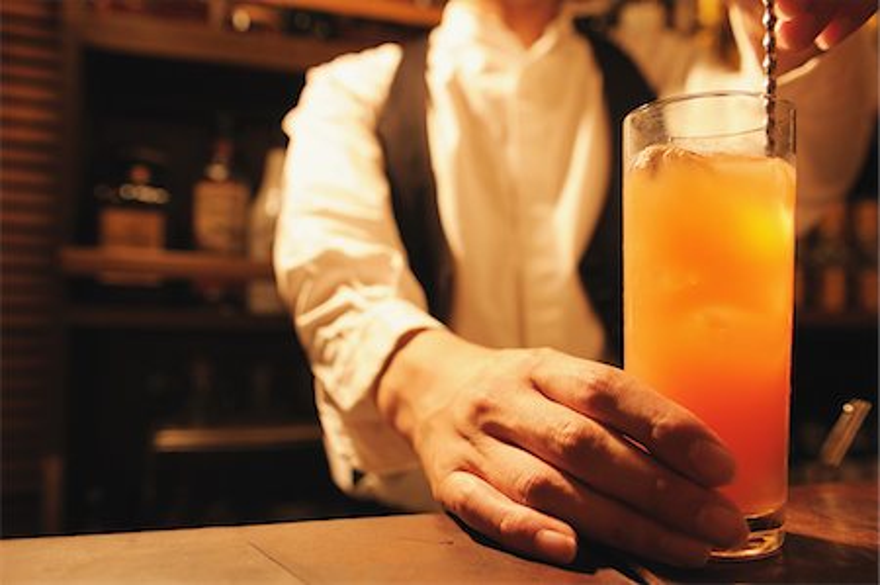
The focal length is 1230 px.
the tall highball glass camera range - 41 cm.
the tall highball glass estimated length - 16 cm.
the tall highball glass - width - 6 cm.
